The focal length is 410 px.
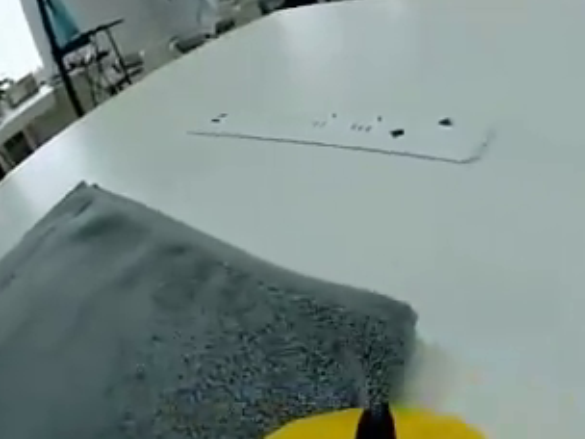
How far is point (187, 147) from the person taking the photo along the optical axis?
0.372 m

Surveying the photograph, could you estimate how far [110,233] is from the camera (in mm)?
257

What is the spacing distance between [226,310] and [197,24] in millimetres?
3353

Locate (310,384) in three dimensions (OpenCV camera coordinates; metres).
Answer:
(0.005, 0.056, 0.131)

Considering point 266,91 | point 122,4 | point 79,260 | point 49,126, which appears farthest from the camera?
point 122,4

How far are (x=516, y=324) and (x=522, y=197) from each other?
0.260 ft

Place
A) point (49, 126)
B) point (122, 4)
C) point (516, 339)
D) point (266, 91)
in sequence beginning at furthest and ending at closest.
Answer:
point (122, 4)
point (49, 126)
point (266, 91)
point (516, 339)

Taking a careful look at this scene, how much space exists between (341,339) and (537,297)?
0.079 meters

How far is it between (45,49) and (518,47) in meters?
4.719

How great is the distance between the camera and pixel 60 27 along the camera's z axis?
1.501 meters

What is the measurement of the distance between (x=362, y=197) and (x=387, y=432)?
14.6 cm

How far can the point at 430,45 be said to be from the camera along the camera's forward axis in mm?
413

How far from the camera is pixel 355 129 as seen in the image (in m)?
0.293

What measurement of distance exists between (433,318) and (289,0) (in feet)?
8.911

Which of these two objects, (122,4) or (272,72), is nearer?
(272,72)

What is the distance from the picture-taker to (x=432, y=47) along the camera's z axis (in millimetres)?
407

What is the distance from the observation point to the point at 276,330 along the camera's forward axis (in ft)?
0.504

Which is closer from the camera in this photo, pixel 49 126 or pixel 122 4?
pixel 49 126

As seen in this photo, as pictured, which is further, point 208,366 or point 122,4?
point 122,4

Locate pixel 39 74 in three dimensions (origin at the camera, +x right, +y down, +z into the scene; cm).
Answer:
(-283.8, -155.2, 363.7)

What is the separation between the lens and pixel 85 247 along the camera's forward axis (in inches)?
10.04

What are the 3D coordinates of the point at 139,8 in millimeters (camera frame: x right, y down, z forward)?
(-1875, -2414, 4074)

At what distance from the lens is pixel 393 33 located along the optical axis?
495mm
